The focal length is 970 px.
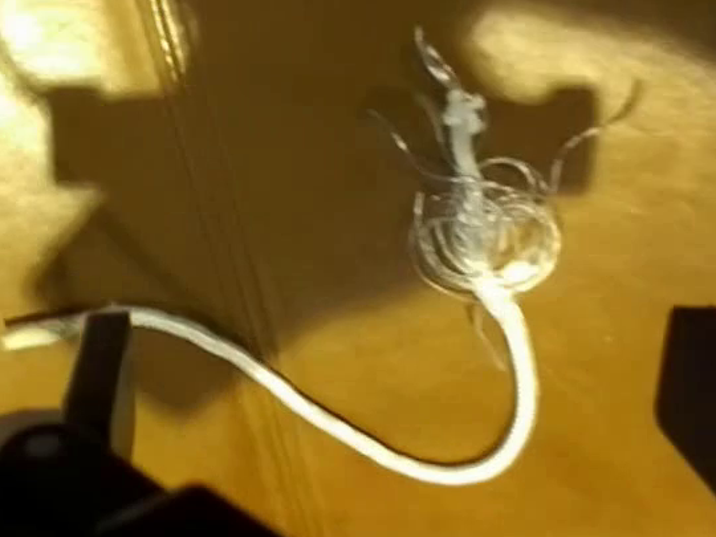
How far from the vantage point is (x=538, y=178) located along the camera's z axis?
1.024ft

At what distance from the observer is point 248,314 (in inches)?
12.56

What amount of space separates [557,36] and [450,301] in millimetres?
88

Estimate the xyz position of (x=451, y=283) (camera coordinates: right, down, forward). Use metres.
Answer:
(0.029, 0.005, 0.320)

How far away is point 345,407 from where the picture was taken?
13.02 inches

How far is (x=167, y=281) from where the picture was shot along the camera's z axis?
12.33 inches

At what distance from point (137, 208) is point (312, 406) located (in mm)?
88

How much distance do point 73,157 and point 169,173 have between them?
3.1cm

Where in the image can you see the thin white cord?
(440, 472)

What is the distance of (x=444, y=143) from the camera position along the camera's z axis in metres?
0.307

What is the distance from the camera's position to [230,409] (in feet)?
1.077

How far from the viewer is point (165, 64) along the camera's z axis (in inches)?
11.57

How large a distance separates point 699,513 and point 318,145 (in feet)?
0.590

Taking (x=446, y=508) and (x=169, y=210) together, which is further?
(x=446, y=508)

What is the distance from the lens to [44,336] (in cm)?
31.2

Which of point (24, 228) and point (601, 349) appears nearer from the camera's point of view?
point (24, 228)

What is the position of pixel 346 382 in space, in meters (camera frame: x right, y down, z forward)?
(-0.004, 0.038, 0.328)
